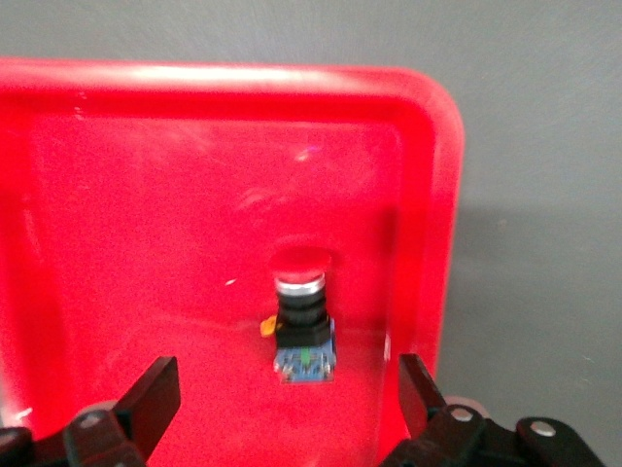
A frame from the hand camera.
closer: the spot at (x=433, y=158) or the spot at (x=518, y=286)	spot at (x=433, y=158)
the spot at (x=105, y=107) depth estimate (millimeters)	208
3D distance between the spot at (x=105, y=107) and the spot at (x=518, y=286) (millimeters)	271
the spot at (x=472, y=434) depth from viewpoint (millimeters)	97
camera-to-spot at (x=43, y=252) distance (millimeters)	234
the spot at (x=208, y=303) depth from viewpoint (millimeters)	247
